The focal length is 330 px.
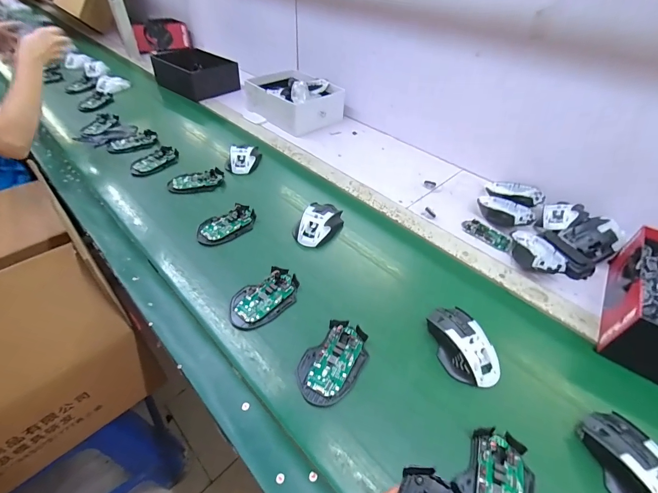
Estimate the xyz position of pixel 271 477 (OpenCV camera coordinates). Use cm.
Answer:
(-6.1, 24.5, 34.7)

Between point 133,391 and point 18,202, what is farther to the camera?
point 18,202

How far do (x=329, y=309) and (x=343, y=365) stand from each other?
0.10 m

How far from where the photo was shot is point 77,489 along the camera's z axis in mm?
935

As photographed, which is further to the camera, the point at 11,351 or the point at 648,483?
the point at 11,351

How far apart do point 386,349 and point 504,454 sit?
17.0cm

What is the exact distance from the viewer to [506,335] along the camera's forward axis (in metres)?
0.51

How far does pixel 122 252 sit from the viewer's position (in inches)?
21.84

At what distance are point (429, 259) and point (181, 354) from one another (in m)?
0.42

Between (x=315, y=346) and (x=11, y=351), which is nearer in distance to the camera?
(x=315, y=346)

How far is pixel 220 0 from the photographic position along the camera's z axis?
1.20m

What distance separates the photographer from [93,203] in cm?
65.6

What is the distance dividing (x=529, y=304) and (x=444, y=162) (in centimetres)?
44.4

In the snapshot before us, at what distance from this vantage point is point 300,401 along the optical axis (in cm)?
40.3

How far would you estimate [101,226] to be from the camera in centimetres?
60.7

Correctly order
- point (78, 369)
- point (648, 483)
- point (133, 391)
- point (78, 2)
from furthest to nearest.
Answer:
1. point (78, 2)
2. point (133, 391)
3. point (78, 369)
4. point (648, 483)

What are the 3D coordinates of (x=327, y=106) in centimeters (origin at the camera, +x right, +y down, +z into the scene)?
(-0.5, -39.3, 91.7)

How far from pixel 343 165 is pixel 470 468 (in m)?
0.64

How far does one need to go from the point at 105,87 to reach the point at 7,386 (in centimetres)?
89.1

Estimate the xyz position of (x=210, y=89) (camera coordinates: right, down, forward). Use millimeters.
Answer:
(-398, -524, 1097)

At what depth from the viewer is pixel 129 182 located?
73.3 cm

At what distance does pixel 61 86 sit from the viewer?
1085 mm

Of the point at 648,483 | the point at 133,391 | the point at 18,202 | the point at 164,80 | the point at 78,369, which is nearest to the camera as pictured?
the point at 648,483
